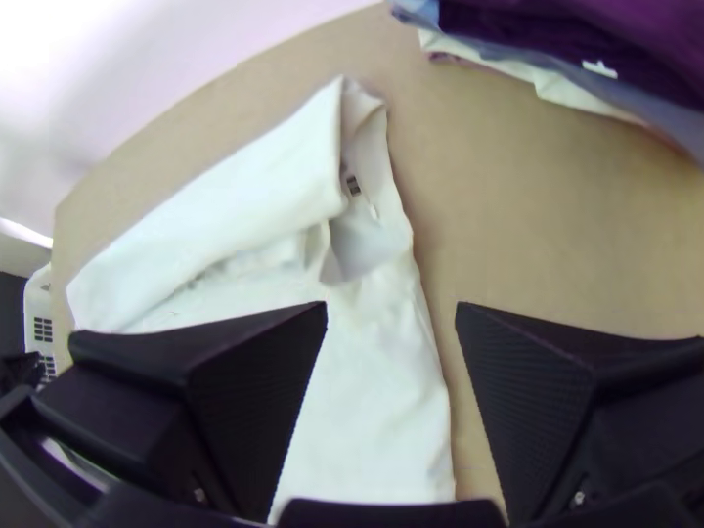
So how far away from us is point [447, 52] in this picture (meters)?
0.251 m.
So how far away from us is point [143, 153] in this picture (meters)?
0.435 m.
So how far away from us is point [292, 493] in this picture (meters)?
0.270 m.
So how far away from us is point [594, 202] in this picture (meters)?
0.210 m.
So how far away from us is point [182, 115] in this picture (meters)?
0.408 m.
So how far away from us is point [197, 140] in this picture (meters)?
0.382 m.
